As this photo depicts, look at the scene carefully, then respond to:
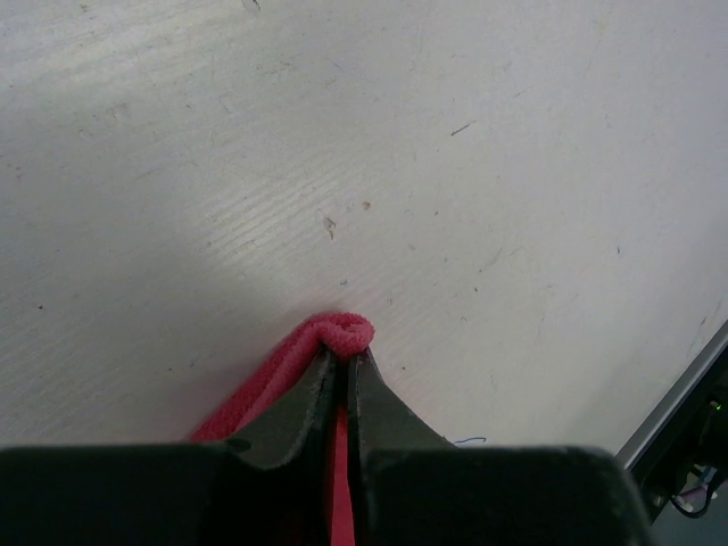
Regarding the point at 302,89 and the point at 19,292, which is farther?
the point at 302,89

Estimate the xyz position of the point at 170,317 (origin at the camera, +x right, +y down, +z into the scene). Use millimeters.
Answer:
(-56, 11, 123)

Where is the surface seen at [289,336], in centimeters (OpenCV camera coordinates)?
(-2.7, 1.9, 14.5)

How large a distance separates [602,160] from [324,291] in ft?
0.526

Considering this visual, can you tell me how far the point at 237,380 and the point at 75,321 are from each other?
0.158ft

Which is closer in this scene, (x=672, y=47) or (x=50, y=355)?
(x=50, y=355)

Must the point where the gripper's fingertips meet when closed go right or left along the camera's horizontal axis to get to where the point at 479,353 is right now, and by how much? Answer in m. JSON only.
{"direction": "right", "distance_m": 0.057}

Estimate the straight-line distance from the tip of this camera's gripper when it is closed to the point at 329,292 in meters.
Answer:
0.020

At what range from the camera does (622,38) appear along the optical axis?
0.667ft

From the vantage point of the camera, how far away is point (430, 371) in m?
0.187

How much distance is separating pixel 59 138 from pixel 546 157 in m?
0.177

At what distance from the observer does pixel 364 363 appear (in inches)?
4.78

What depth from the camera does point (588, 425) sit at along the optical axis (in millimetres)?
284

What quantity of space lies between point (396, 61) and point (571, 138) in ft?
0.335

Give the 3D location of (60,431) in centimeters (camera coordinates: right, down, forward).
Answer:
(-8.1, 4.1, 11.5)

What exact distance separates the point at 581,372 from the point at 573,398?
0.017m

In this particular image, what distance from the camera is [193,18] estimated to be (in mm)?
108

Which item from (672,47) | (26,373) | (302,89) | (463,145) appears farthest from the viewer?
(672,47)

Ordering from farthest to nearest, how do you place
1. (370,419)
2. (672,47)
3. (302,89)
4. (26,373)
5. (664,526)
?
1. (664,526)
2. (672,47)
3. (302,89)
4. (26,373)
5. (370,419)

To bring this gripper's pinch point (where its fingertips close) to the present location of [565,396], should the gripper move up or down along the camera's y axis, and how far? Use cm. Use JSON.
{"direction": "down", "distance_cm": 4.5}

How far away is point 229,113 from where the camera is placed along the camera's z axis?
4.66 inches

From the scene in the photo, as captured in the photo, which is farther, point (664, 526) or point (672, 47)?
point (664, 526)

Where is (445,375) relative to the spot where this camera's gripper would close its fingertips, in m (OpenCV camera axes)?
(0.040, 0.019, 0.045)

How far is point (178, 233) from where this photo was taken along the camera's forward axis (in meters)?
0.119

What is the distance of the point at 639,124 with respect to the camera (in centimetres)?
22.9

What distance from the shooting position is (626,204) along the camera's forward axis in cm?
24.1

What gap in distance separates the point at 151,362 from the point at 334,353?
0.169ft
